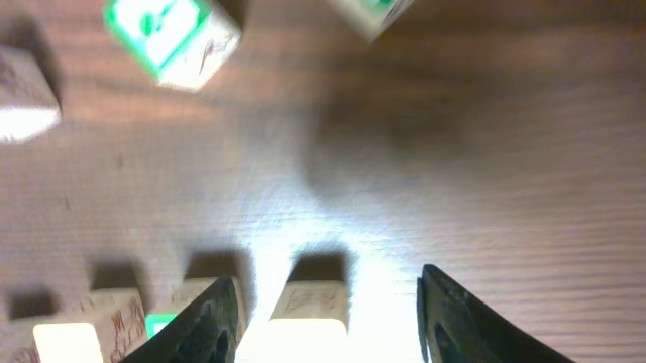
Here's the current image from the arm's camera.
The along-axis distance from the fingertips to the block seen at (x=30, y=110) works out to 0.067 metres.
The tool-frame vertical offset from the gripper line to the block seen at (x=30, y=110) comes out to 0.040 metres up.
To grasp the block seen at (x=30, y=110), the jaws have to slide left.
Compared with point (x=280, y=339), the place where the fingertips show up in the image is higher.
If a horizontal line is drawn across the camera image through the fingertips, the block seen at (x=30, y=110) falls above it.
